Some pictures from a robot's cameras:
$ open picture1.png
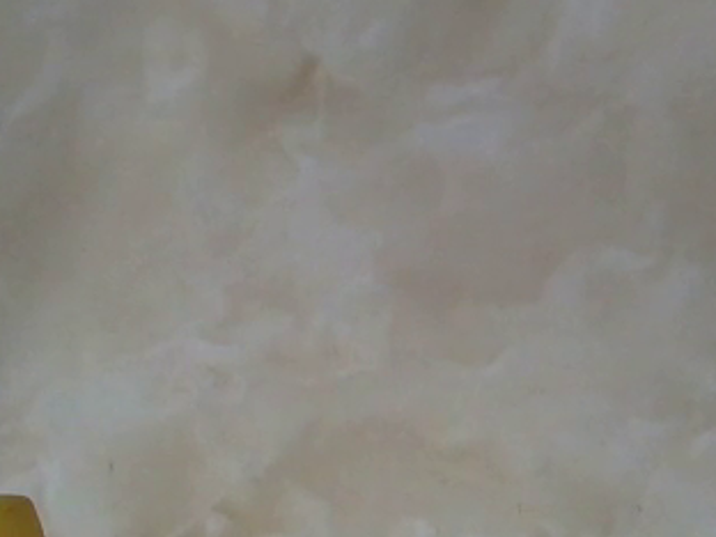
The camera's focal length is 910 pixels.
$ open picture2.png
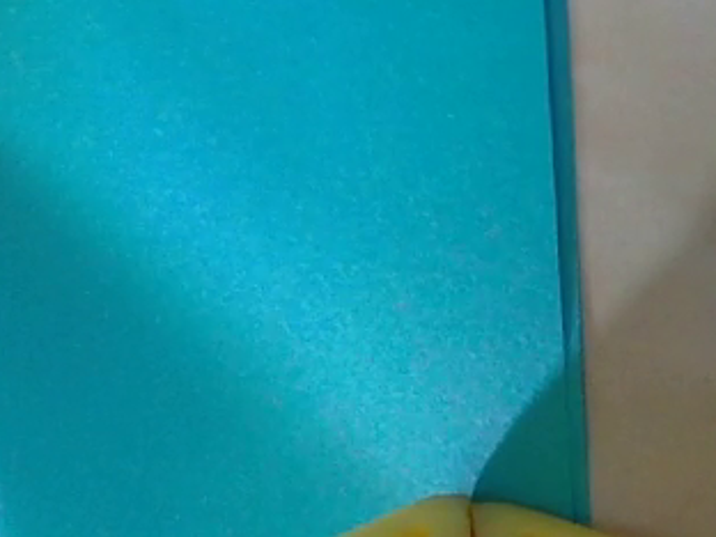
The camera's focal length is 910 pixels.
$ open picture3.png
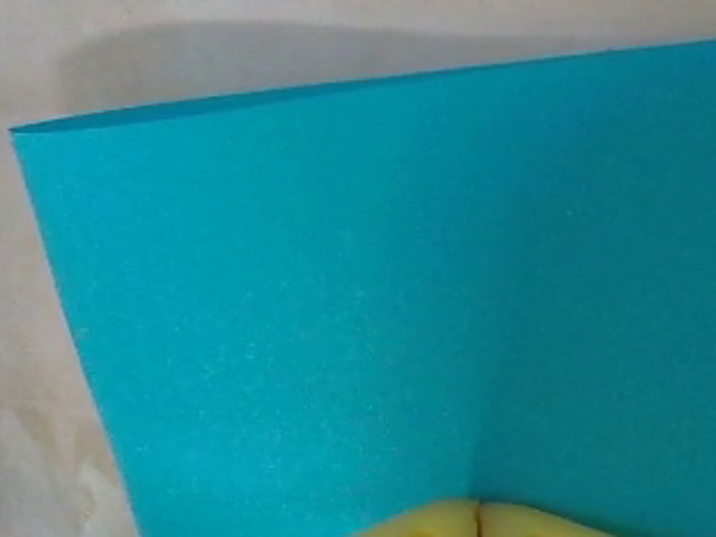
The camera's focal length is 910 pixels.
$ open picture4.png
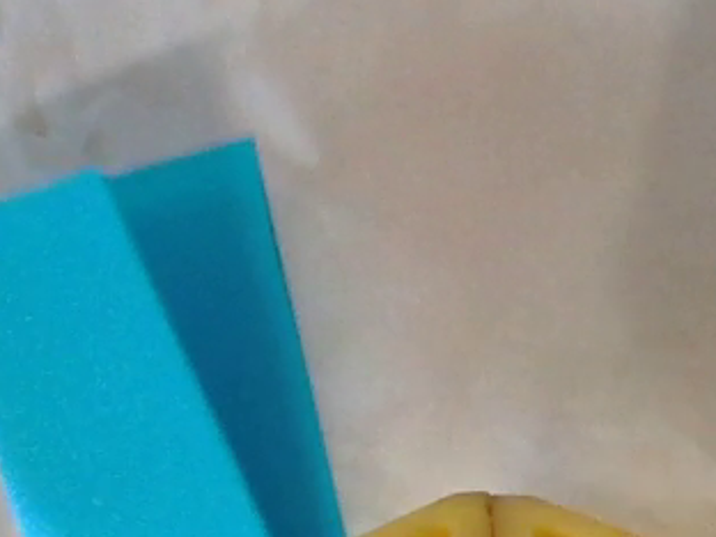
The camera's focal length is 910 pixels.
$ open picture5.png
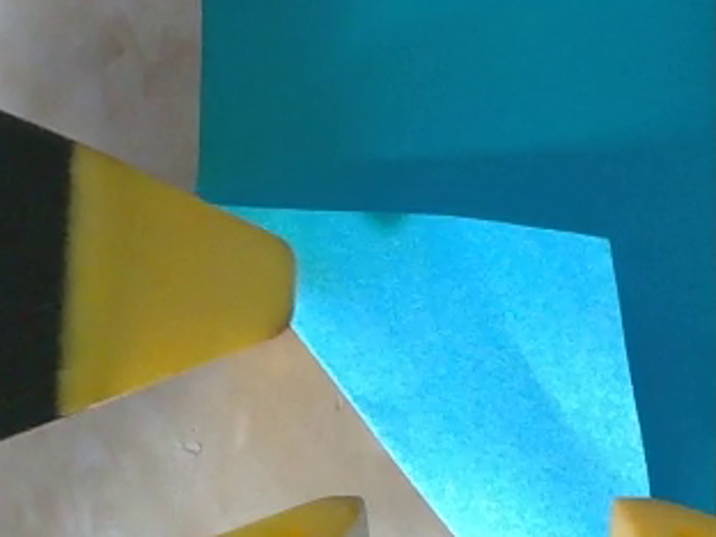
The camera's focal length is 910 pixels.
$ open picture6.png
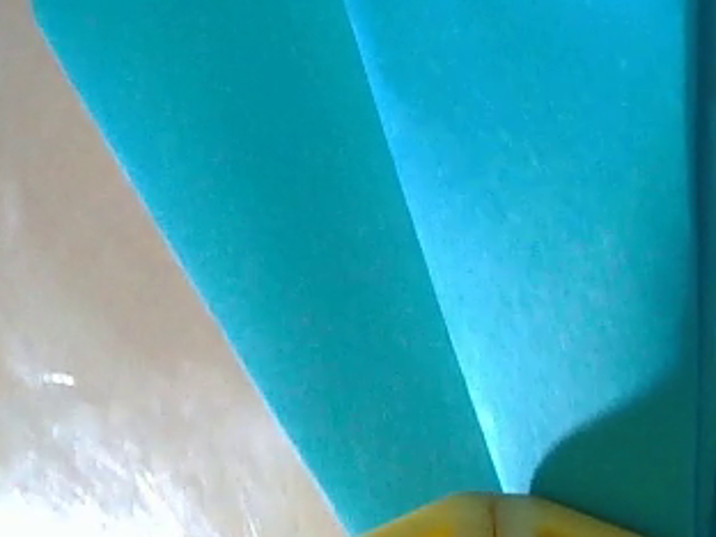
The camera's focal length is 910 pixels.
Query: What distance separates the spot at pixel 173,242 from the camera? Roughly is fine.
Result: roughly 12 centimetres
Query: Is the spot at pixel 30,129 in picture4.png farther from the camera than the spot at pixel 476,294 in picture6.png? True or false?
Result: true
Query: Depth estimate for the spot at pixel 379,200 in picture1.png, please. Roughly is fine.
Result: roughly 17 centimetres
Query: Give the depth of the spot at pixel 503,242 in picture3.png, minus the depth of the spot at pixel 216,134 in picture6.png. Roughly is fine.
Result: -3 centimetres
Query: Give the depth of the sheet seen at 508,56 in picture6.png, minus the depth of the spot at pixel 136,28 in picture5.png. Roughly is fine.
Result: -17 centimetres
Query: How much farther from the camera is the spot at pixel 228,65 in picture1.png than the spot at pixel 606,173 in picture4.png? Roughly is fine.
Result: 10 centimetres
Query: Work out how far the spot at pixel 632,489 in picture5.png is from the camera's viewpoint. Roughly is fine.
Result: roughly 15 centimetres
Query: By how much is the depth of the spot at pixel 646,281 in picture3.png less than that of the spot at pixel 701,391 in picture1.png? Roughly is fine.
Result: 7 centimetres
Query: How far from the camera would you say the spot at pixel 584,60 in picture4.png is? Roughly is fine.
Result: roughly 8 centimetres
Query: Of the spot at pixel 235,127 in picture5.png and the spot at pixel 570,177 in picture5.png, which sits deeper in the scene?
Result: the spot at pixel 235,127 in picture5.png
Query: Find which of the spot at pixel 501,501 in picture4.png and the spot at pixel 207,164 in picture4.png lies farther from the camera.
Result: the spot at pixel 207,164 in picture4.png
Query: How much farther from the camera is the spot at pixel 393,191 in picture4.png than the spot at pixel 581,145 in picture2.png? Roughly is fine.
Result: 3 centimetres
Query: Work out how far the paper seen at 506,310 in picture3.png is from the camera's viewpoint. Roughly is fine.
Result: roughly 8 centimetres
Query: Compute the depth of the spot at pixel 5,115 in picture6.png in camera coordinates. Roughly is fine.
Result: roughly 14 centimetres
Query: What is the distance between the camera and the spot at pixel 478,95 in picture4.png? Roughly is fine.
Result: roughly 9 centimetres
